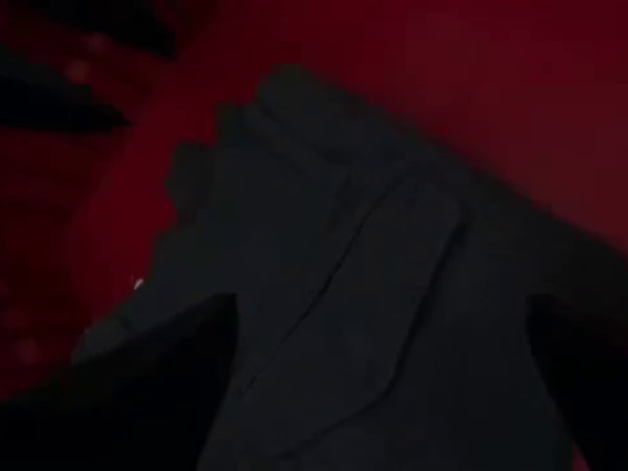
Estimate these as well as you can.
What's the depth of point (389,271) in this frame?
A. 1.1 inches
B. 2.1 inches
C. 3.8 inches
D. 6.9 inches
D. 6.9 inches
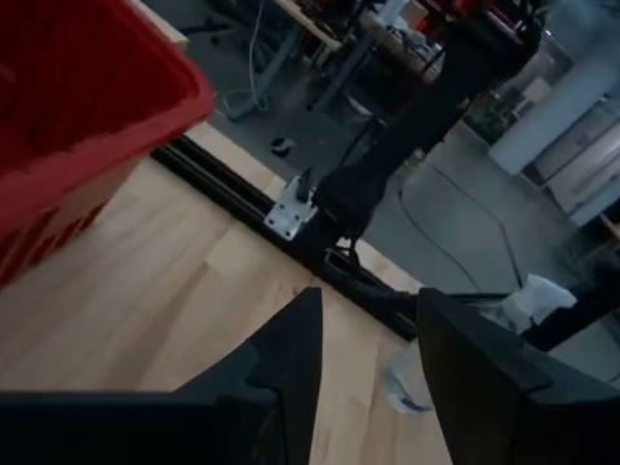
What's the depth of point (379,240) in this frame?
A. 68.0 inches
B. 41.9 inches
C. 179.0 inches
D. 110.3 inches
D. 110.3 inches
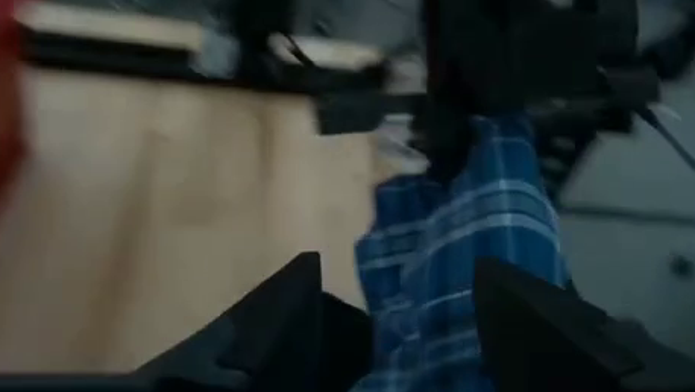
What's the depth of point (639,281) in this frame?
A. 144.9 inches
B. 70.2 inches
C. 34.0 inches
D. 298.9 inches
B. 70.2 inches
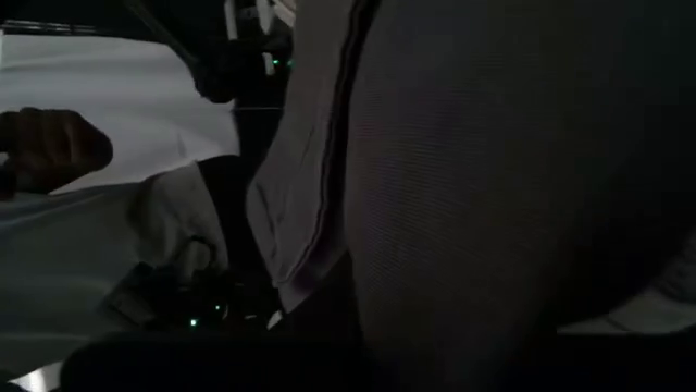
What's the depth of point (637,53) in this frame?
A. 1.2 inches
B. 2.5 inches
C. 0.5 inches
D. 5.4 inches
B. 2.5 inches
